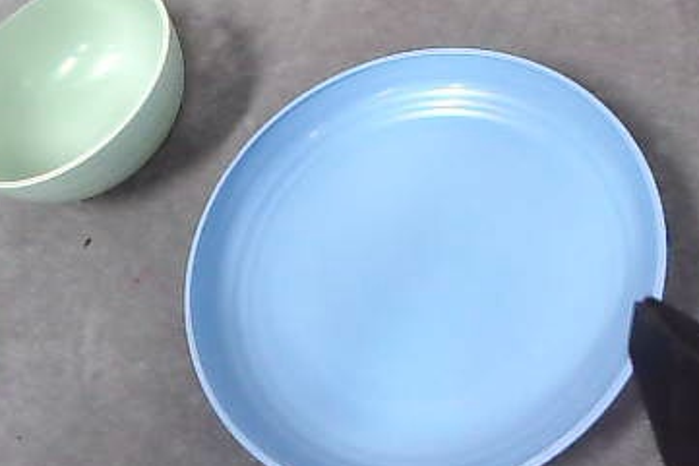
Query: Need the left-right offset of the green bowl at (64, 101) wrt the fingertips. I need it in cm.
Result: Left by 14.8 centimeters
Query: How far forward until the jaws are level with the blue plate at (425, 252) (cm)?
Result: Roughly 22.2 centimeters
Query: How far in front of the end effector tip, along its axis, is the green bowl (cm)?
Result: Roughly 39.0 centimeters
